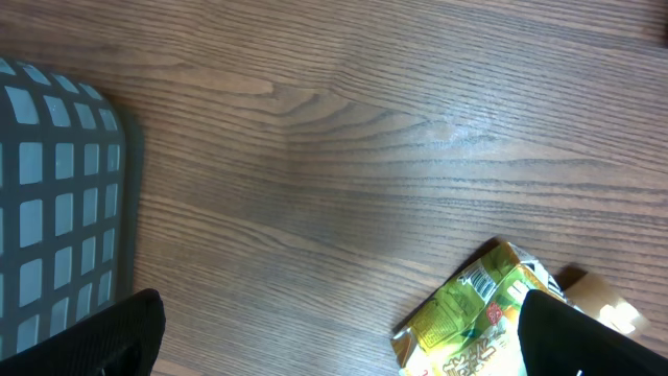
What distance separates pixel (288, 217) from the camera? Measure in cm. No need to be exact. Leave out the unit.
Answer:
30
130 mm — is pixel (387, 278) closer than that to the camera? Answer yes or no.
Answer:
no
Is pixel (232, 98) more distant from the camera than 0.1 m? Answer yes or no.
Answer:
yes
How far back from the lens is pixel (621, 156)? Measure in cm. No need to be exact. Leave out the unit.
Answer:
27
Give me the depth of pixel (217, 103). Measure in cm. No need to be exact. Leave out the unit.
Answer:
30
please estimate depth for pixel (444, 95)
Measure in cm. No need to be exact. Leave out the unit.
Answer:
28
